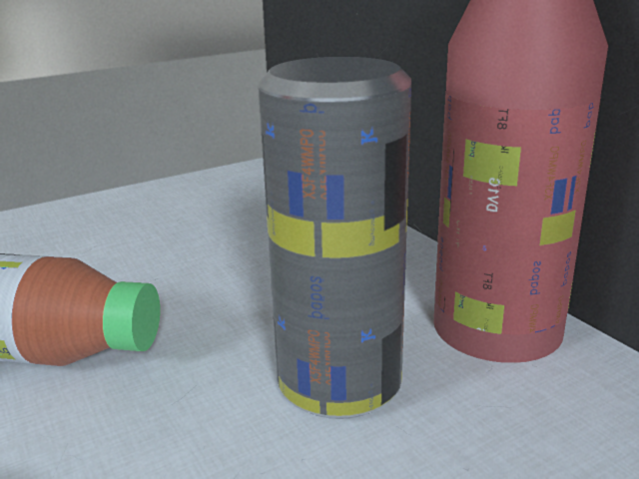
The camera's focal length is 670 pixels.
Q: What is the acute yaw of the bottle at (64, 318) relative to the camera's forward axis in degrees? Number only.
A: 80
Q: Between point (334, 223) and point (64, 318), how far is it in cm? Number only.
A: 13.0
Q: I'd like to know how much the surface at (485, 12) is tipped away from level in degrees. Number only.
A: 65
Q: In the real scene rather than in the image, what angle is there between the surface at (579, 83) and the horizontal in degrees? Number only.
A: 90
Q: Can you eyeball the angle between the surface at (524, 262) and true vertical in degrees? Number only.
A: 0
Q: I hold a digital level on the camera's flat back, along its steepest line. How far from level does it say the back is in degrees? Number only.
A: 65
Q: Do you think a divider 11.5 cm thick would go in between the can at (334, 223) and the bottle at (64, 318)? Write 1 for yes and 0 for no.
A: 0
